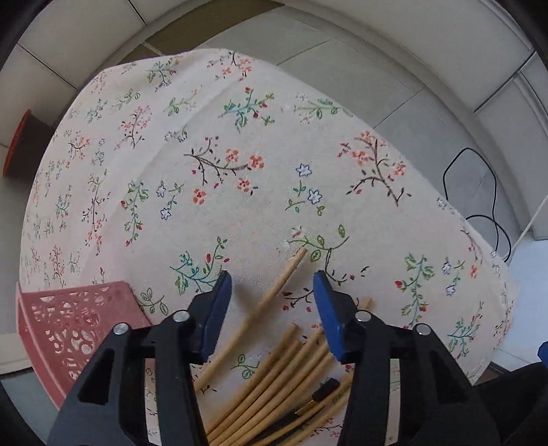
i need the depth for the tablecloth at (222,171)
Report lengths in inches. Approximately 5.3 in.
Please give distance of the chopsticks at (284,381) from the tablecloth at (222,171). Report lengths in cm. I'd say 14.7 cm.
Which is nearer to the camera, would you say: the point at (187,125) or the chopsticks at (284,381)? The chopsticks at (284,381), I think.
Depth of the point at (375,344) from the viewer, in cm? Looks like 6.1 cm.
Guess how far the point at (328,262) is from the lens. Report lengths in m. The point at (328,262) sits about 0.122 m away.
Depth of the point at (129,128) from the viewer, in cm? 15.3 cm from the camera.
